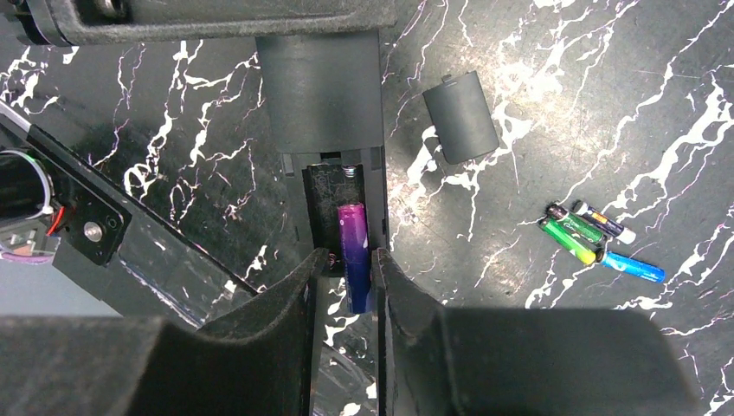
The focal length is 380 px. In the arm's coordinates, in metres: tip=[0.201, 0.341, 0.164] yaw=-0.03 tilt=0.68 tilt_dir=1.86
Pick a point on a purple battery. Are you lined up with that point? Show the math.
Purple battery: at (352, 225)
Spot straight below the gripper: (347, 256)
Offset right in the picture ≈ 0.005 m
Offset up in the picture ≈ 0.015 m
Picture right, in the arm's axes = (cos(yaw), sin(yaw)) = (cos(-0.03), sin(-0.03)) = (1.000, -0.030)
Picture up, in the arm's axes = (-sin(yaw), cos(yaw)) = (0.030, 1.000)
Move = offset right · picture right + offset up · picture up = 0.005 · (1.000, -0.030) + 0.015 · (0.030, 1.000) = (0.005, 0.015) m
New position = tip + move = (0.201, 0.341) + (0.005, 0.015) = (0.206, 0.356) m
Length of the move = √(0.005² + 0.015²) = 0.016 m
Lined up (within 0.02 m)? 0.016 < 0.02, so yes
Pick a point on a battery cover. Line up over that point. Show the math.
Battery cover: at (460, 115)
Spot straight below the gripper: (347, 256)
Offset right in the picture ≈ 0.041 m
Offset up in the picture ≈ 0.055 m
Picture right, in the arm's axes = (cos(yaw), sin(yaw)) = (cos(-0.03), sin(-0.03)) = (1.000, -0.030)
Picture up, in the arm's axes = (-sin(yaw), cos(yaw)) = (0.030, 1.000)
Move = offset right · picture right + offset up · picture up = 0.041 · (1.000, -0.030) + 0.055 · (0.030, 1.000) = (0.043, 0.054) m
New position = tip + move = (0.201, 0.341) + (0.043, 0.054) = (0.244, 0.395) m
Length of the move = √(0.043² + 0.054²) = 0.069 m
Already lined up (within 0.02 m)? 0.069 ≥ 0.02, so no
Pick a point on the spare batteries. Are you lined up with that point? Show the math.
Spare batteries: at (593, 241)
Spot straight below the gripper: (347, 256)
Offset right in the picture ≈ 0.135 m
Offset up in the picture ≈ -0.030 m (as if seen from straight overhead; perspective puts the point's pixel above the landing spot)
Picture right, in the arm's axes = (cos(yaw), sin(yaw)) = (cos(-0.03), sin(-0.03)) = (1.000, -0.030)
Picture up, in the arm's axes = (-sin(yaw), cos(yaw)) = (0.030, 1.000)
Move = offset right · picture right + offset up · picture up = 0.135 · (1.000, -0.030) + (-0.030) · (0.030, 1.000) = (0.134, -0.034) m
New position = tip + move = (0.201, 0.341) + (0.134, -0.034) = (0.335, 0.307) m
Length of the move = √(0.134² + (-0.034)²) = 0.138 m
Lined up (within 0.02 m)? 0.138 ≥ 0.02, so no
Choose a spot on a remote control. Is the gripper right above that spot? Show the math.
Remote control: at (320, 87)
Spot straight below the gripper: (347, 256)
Offset right in the picture ≈ -0.002 m
Offset up in the picture ≈ 0.062 m
Picture right, in the arm's axes = (cos(yaw), sin(yaw)) = (cos(-0.03), sin(-0.03)) = (1.000, -0.030)
Picture up, in the arm's axes = (-sin(yaw), cos(yaw)) = (0.030, 1.000)
Move = offset right · picture right + offset up · picture up = -0.002 · (1.000, -0.030) + 0.062 · (0.030, 1.000) = (0.000, 0.062) m
New position = tip + move = (0.201, 0.341) + (0.000, 0.062) = (0.201, 0.403) m
Length of the move = √(0.000² + 0.062²) = 0.062 m
Lined up (within 0.02 m)? 0.062 ≥ 0.02, so no
